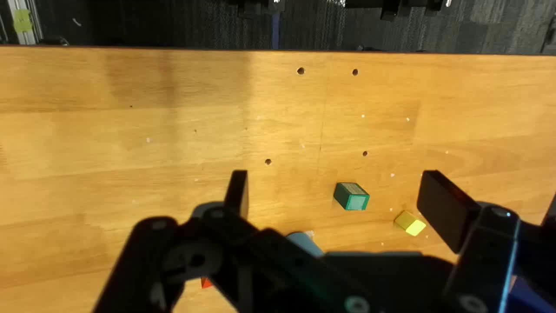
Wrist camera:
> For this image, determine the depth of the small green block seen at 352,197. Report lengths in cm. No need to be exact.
About 49 cm from the camera.
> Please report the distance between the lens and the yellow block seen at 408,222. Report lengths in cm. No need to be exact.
It's about 58 cm away.
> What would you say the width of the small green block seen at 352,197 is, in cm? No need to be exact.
Roughly 6 cm.
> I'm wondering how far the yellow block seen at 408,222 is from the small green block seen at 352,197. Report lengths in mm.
Best guess: 168 mm.
